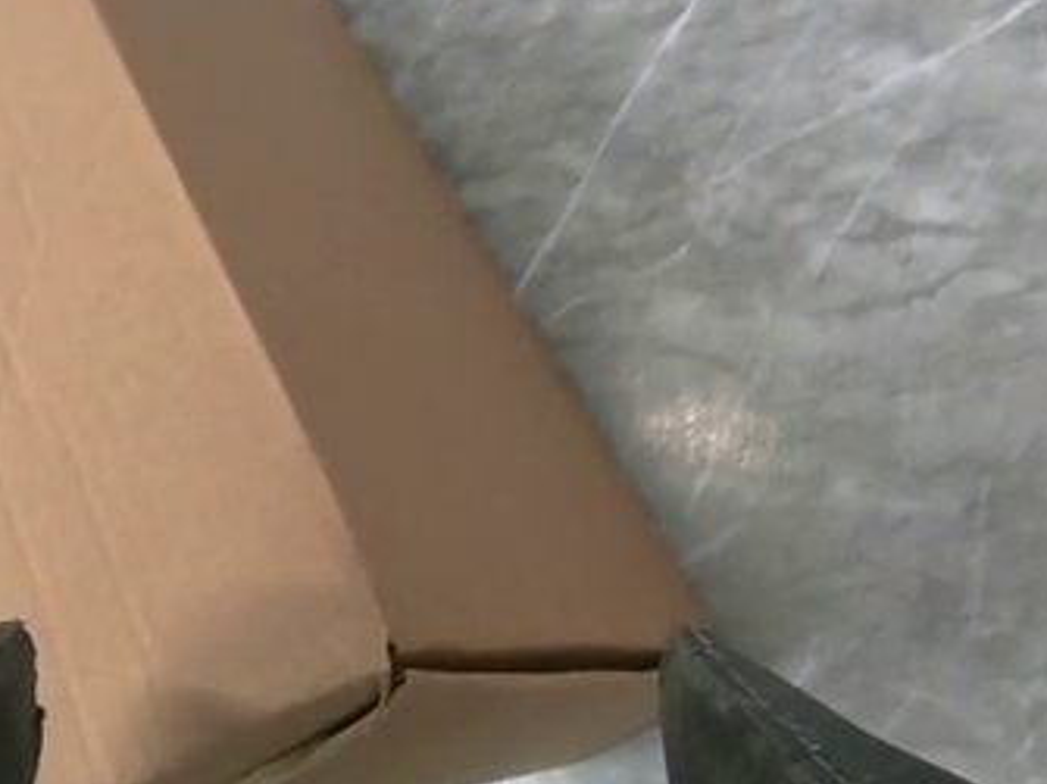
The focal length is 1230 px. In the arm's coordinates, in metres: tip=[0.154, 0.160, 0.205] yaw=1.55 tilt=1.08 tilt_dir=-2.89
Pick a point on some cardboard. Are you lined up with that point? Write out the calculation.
Cardboard: pixel (223, 416)
Spot straight below the gripper: (385, 659)
Gap right in the image ≈ -0.025 m
Gap up in the image ≈ 0.033 m
Image right, in the arm's axes = (cos(yaw), sin(yaw)) = (cos(1.55), sin(1.55)) = (0.021, 1.000)
Image up, in the arm's axes = (-sin(yaw), cos(yaw)) = (-1.000, 0.021)
Move = gap right * image right + gap up * image up = -0.025 * (0.021, 1.000) + 0.033 * (-1.000, 0.021) = (-0.034, -0.024) m
New position = tip + move = (0.154, 0.160) + (-0.034, -0.024) = (0.120, 0.136) m
Distance to move = sqrt((-0.034)^2 + (-0.024)^2) = 0.042 m
Lined up (within 0.02 m)? 0.042 >= 0.02, so no
